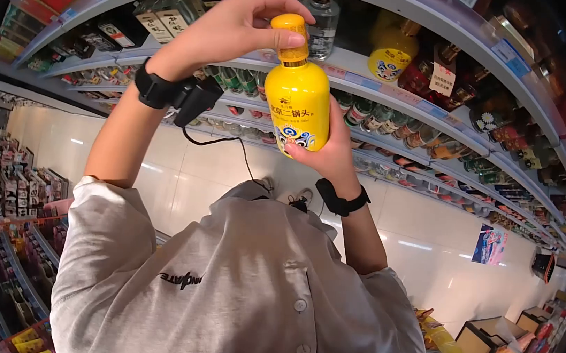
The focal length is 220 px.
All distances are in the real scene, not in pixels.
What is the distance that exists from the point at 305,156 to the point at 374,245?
0.223 metres

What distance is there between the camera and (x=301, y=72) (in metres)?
0.236

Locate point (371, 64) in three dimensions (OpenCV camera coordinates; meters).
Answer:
(0.202, -0.254, 0.408)

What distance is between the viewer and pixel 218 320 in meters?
0.130

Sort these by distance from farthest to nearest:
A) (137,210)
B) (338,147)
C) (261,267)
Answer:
(338,147) > (137,210) > (261,267)

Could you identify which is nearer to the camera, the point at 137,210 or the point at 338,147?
the point at 137,210

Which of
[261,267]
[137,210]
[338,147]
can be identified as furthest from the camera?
[338,147]

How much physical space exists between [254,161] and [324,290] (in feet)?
4.343

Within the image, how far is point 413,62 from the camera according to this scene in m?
0.358

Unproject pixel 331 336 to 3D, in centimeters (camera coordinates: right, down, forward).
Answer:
(4.5, 14.0, 14.6)

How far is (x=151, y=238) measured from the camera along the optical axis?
0.796 ft

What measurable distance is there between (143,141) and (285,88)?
19.0 centimetres

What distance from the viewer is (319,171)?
31.3 cm

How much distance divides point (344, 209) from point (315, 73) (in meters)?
0.228

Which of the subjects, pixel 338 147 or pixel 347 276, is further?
pixel 338 147

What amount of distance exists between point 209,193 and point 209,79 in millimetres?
1496

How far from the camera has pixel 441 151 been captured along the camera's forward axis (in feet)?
2.205

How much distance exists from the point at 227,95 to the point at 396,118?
634mm

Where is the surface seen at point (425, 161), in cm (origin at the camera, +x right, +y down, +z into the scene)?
(60.5, -7.2, 76.8)

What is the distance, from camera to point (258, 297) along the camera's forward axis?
0.533 feet

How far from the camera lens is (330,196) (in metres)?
0.381

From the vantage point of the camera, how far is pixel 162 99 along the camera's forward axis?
19.3 cm
